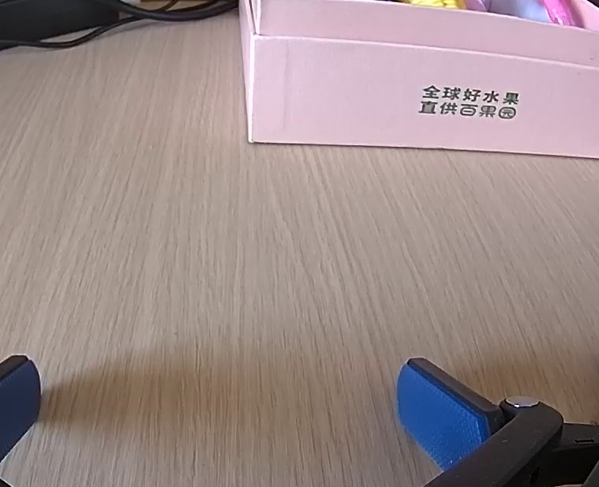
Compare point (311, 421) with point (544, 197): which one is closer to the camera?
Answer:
point (311, 421)
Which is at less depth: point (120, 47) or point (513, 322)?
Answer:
point (513, 322)
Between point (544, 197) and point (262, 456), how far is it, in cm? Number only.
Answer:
18.4
